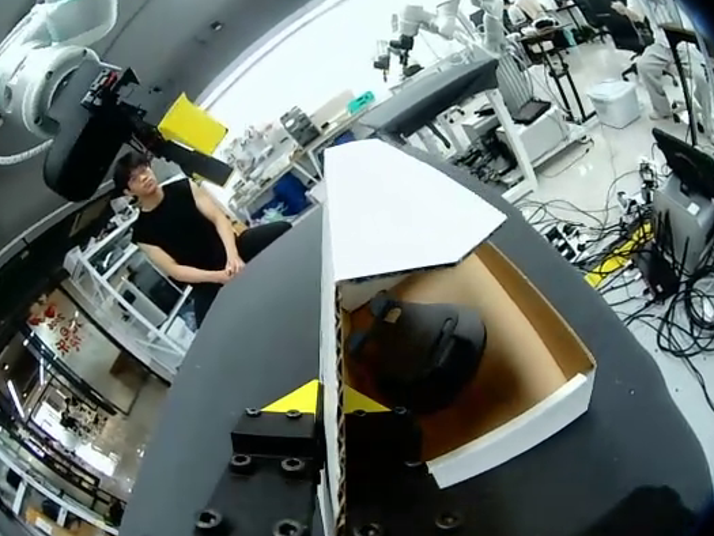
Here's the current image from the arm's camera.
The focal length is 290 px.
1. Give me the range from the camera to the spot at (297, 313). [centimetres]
36.1
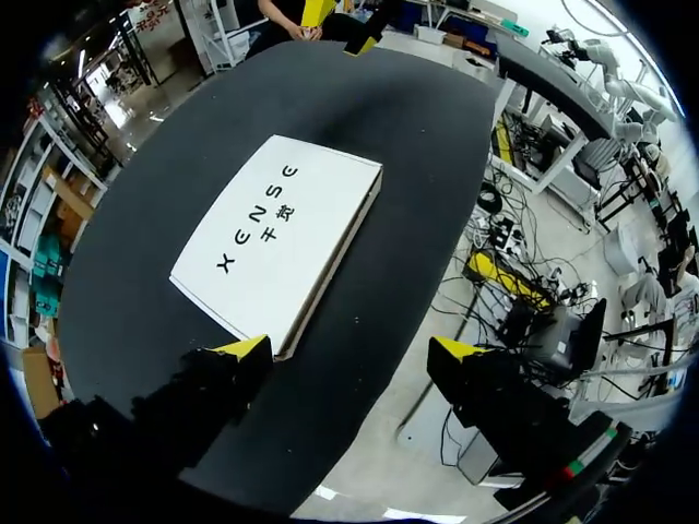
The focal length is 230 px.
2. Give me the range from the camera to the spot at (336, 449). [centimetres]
15.7
